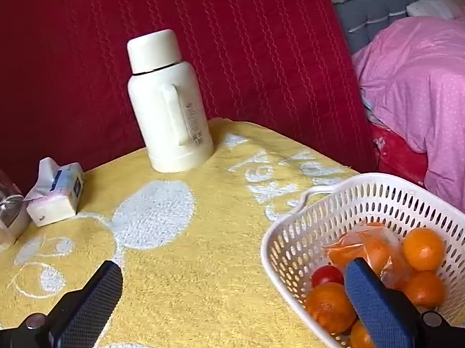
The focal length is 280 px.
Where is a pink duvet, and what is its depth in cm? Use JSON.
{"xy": [453, 101], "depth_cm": 75.3}
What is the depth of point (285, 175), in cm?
40.8
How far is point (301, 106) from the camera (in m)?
1.067
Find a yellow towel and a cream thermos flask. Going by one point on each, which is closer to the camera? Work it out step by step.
Yellow towel: pixel (191, 269), depth ≈ 29.5 cm
Cream thermos flask: pixel (168, 106), depth ≈ 39.9 cm
Compare the depths: 29.5 < 39.9
Answer: yellow towel
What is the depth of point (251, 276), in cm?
27.3
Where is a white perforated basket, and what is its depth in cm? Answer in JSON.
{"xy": [372, 201], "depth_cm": 26.1}
